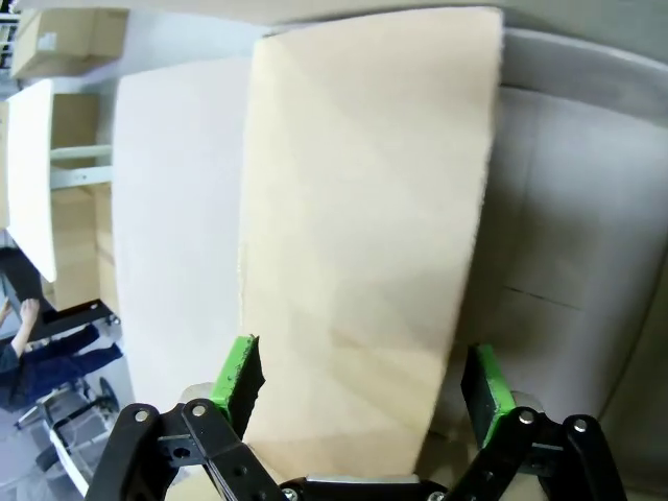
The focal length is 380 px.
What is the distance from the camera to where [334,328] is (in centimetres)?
15.2

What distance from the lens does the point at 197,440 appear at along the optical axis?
0.083 meters

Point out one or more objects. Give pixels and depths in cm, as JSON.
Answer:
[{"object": "cardboard carton", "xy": [63, 43], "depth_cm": 139.1}]

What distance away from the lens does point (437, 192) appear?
110 millimetres

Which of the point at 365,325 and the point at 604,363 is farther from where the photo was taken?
the point at 604,363

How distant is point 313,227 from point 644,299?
198 millimetres

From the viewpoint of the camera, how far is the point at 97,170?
1.029m

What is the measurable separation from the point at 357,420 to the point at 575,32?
16.9 centimetres

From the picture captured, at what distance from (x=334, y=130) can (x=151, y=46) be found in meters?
2.013

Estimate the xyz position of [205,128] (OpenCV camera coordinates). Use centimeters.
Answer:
(-12.5, -12.3, 33.7)

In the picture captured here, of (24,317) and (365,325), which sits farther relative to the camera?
(24,317)

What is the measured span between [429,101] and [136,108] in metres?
0.420

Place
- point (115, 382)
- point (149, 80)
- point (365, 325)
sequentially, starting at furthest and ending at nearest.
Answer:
point (115, 382), point (149, 80), point (365, 325)

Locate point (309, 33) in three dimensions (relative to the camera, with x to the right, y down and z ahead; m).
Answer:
(-0.010, -0.086, 0.129)

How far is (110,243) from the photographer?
1.538 meters

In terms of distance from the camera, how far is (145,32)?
5.242 ft

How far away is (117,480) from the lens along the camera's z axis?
0.220 feet

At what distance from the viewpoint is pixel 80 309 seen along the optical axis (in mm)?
2007
